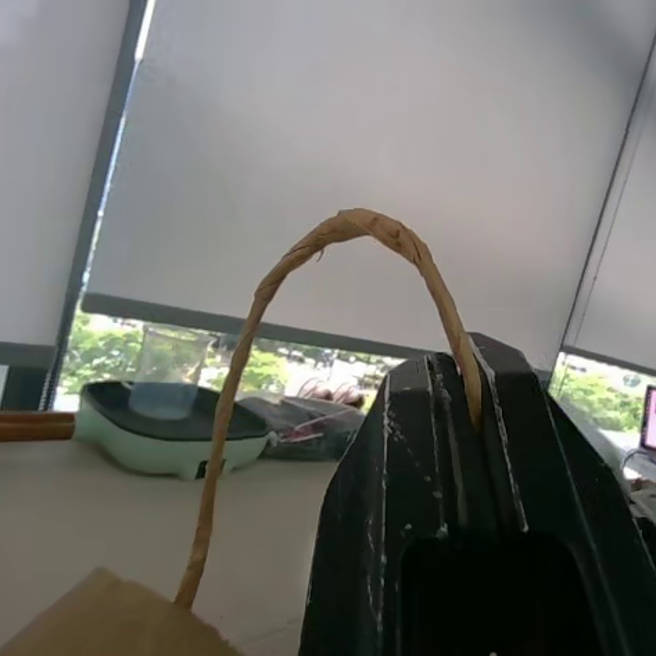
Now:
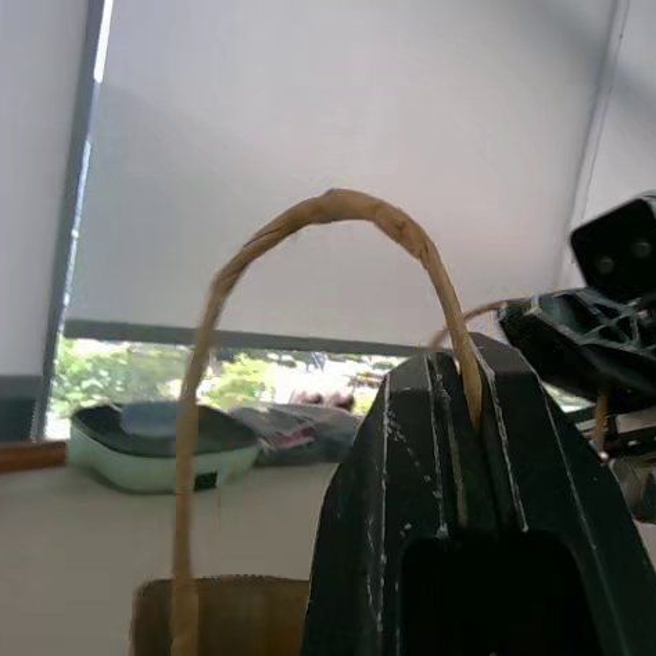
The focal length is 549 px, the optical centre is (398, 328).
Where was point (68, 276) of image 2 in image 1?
[90, 255]
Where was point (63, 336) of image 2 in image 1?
[80, 311]
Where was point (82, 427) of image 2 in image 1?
[92, 402]
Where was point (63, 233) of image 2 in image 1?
[88, 212]
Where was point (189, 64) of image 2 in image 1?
[229, 49]
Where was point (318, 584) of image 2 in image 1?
on the gripper
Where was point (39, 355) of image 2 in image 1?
[54, 327]
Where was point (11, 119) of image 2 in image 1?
[50, 90]
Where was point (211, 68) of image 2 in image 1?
[251, 55]
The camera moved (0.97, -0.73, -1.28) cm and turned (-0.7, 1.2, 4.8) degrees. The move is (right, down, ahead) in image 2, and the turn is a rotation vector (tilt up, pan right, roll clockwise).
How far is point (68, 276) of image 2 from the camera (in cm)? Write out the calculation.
Same point in image 1: (90, 255)
Lens distortion: small
Corrected for the turn = (90, 255) rotated by (0.7, -1.2, -4.8) degrees = (69, 274)
Shift in y = 274 - 276 = -2 px, too small to triangulate
Depth: about 75.3 cm
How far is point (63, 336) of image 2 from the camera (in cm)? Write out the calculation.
Same point in image 1: (80, 311)
Lens distortion: small
Corrected for the turn = (80, 311) rotated by (0.7, -1.2, -4.8) degrees = (64, 332)
Shift in y = 332 - 336 = -4 px, too small to triangulate
Depth: about 75.6 cm
